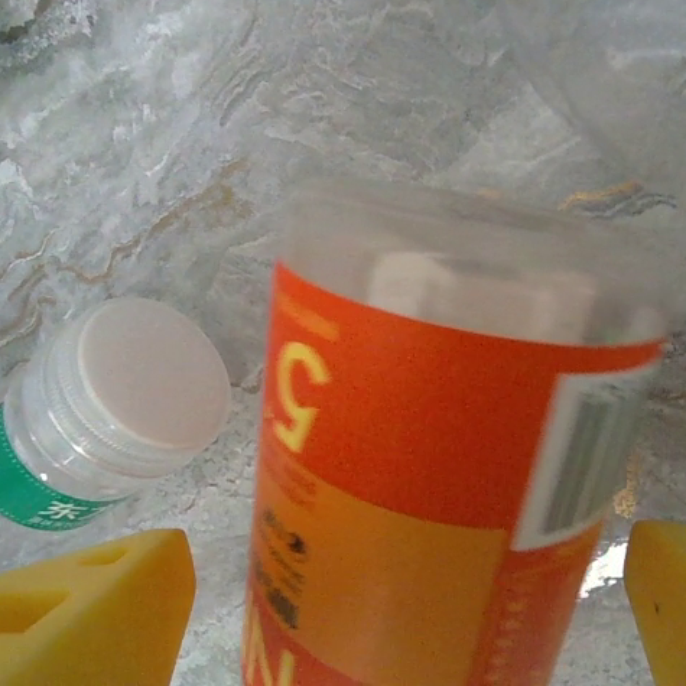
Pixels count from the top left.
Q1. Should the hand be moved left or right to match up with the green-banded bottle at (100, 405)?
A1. left

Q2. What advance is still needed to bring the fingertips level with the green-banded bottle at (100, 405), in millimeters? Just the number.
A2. 24

